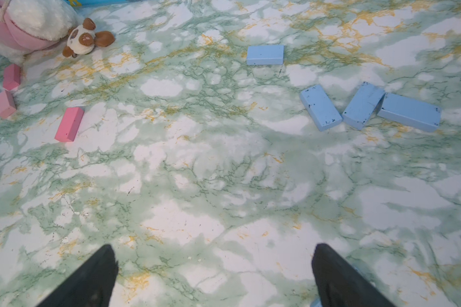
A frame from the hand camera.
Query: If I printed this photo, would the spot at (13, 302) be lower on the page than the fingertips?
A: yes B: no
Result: A
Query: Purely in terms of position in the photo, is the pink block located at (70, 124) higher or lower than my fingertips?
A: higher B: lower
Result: A
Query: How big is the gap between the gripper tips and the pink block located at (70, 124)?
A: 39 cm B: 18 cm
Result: A
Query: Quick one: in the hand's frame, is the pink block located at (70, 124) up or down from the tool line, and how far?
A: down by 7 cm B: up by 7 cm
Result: A
